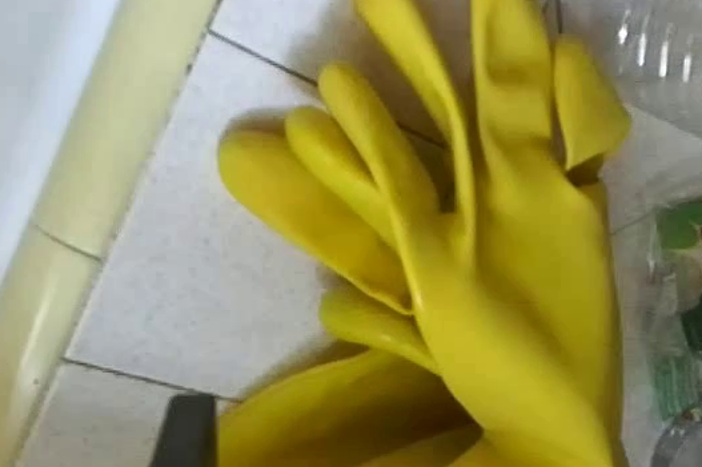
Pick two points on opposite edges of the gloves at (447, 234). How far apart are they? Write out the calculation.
Actual span ≈ 10.3 cm
Endpoints: (276, 233), (607, 236)
Span in pixels = √((607 − 276)² + (236 − 233)²) = 331 px
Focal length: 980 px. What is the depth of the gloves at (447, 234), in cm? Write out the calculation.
Depth = focal length × actual span / span in pixels = 980 × 10.3 / 331 = 30.5 cm
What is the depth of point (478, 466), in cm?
30.9
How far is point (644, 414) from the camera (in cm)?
45.2
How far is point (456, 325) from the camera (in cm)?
28.2
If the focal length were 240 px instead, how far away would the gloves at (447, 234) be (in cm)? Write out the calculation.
Depth = focal length × actual span / span in pixels = 240 × 10.3 / 331 = 7.5 cm
